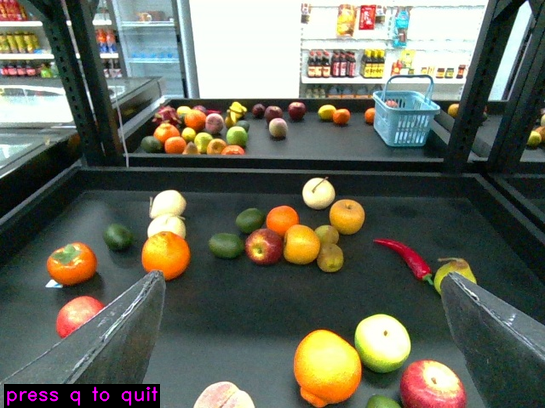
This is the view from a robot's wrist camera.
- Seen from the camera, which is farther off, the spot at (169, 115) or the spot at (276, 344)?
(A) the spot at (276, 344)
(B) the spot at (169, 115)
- (B) the spot at (169, 115)
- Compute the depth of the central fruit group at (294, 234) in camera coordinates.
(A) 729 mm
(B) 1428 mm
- (A) 729 mm
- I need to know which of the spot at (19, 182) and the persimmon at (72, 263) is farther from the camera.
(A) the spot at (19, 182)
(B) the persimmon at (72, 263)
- (A) the spot at (19, 182)
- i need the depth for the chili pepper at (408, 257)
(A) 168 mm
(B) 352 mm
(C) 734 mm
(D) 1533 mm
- (C) 734 mm
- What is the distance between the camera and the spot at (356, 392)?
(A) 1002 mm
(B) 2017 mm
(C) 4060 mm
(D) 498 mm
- (D) 498 mm
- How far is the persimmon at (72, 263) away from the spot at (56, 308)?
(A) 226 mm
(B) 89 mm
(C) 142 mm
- (B) 89 mm
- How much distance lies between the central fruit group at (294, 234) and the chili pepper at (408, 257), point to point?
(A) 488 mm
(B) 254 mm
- (B) 254 mm
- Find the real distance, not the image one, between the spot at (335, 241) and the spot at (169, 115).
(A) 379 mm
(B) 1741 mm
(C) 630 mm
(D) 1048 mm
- (D) 1048 mm
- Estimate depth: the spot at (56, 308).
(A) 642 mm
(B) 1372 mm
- (A) 642 mm
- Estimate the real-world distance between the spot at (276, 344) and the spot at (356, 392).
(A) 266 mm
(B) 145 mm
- (B) 145 mm
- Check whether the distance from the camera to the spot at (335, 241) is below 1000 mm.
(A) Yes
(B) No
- (A) Yes
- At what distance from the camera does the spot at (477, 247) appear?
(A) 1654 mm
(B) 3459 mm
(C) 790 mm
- (C) 790 mm
